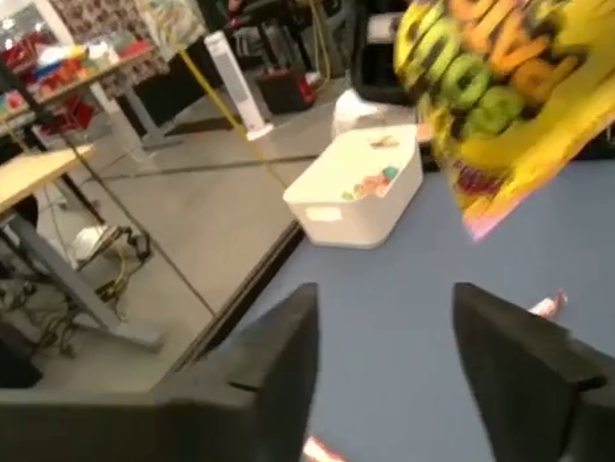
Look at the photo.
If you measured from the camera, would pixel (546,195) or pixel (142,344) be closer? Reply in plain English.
Of pixel (546,195) and pixel (142,344), the camera is closer to pixel (546,195).
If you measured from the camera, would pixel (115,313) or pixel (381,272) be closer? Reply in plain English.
Of pixel (115,313) and pixel (381,272), the camera is closer to pixel (381,272).
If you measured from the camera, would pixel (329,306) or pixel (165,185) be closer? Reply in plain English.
Of pixel (329,306) and pixel (165,185), the camera is closer to pixel (329,306).
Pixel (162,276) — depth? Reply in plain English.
As far as I can tell, pixel (162,276) is 2.64 m from the camera.
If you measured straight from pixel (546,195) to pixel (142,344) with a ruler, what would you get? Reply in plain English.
The actual distance between pixel (546,195) and pixel (142,344) is close to 2.03 m.
